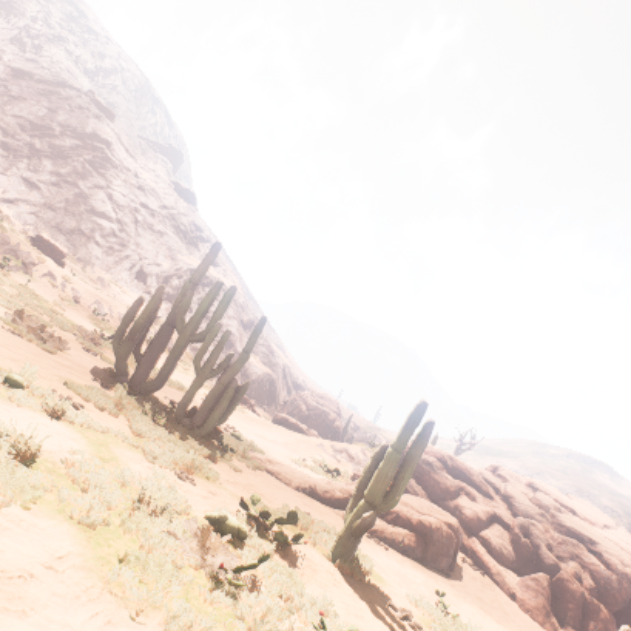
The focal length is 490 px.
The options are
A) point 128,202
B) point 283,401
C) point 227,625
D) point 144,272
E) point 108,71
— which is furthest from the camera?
point 108,71

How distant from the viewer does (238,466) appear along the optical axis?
1358cm

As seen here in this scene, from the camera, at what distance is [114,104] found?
229 feet

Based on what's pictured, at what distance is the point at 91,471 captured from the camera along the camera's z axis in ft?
21.5

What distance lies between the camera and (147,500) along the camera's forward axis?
22.0 ft

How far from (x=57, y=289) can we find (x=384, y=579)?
22418mm

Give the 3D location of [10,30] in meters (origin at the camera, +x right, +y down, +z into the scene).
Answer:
(-40.18, -37.51, 59.82)

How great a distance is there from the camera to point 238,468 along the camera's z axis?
13.1 m

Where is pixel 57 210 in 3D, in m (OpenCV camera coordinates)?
(-22.28, -9.16, 41.08)

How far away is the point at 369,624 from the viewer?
808 cm

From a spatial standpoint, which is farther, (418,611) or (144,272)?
(144,272)

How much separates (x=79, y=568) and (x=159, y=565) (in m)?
0.96

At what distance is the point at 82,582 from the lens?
452cm

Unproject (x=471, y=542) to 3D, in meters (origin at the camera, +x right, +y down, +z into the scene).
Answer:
(5.74, 8.29, 19.61)

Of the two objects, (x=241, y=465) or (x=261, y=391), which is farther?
(x=261, y=391)

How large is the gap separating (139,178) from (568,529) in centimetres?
5153

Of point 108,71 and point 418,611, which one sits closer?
point 418,611

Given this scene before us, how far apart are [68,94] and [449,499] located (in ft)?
197

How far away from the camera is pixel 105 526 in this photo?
5771 mm

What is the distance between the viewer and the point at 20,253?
82.4ft

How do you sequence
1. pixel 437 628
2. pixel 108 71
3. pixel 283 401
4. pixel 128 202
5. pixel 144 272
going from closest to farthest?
pixel 437 628
pixel 144 272
pixel 128 202
pixel 283 401
pixel 108 71

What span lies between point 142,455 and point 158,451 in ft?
1.93

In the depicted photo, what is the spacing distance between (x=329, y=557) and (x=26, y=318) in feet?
35.3
